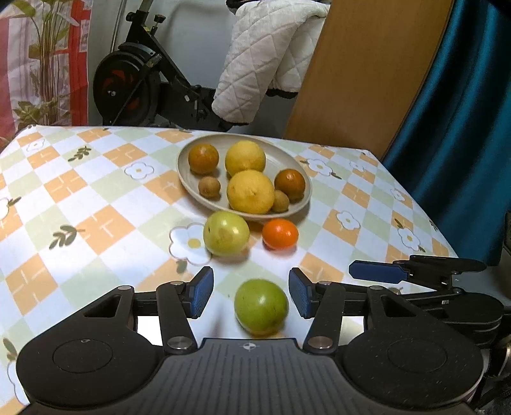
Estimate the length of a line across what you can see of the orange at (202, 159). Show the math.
True size ≈ 4.2 cm
Opposite edges: (187, 159), (218, 159)
Apparent size = 218 - 187 = 31 px
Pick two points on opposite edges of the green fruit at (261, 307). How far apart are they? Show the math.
True size ≈ 4.5 cm
Opposite edges: (234, 307), (288, 307)
Apparent size = 288 - 234 = 54 px
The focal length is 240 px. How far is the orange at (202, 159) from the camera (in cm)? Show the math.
Depth = focal length * true size / apparent size = 240 * 4.2 / 31 = 32.5 cm
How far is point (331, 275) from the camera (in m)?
0.268
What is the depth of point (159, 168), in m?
0.328
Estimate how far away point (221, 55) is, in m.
1.054
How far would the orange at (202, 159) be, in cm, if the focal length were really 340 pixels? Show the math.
Depth = focal length * true size / apparent size = 340 * 4.2 / 31 = 46.1 cm
